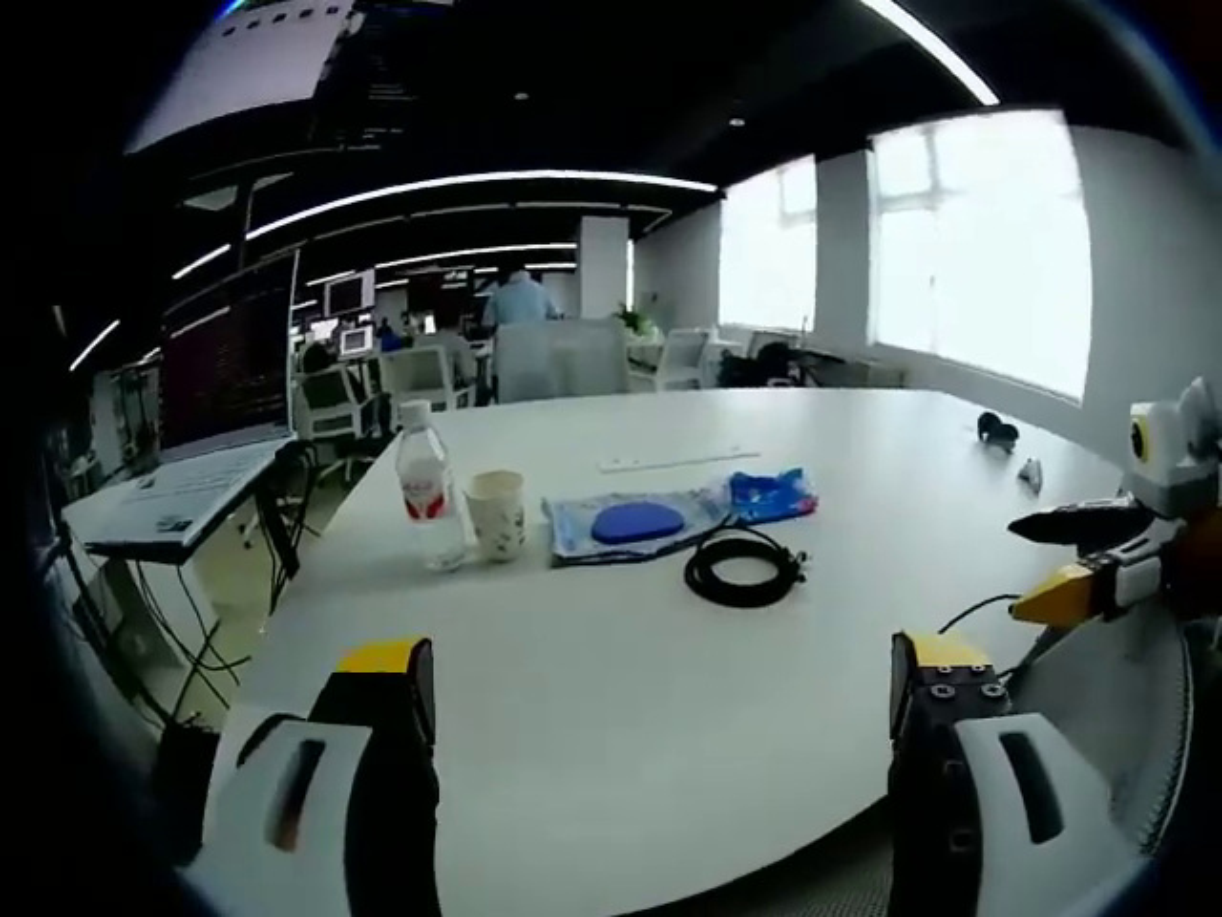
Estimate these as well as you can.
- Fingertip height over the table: 15.3 centimeters
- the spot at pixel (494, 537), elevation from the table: 3.6 centimeters
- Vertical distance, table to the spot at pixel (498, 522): 5.2 centimeters
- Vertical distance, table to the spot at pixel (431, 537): 4.4 centimeters
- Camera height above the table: 24.7 centimeters
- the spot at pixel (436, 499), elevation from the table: 8.5 centimeters
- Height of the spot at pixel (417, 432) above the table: 15.1 centimeters
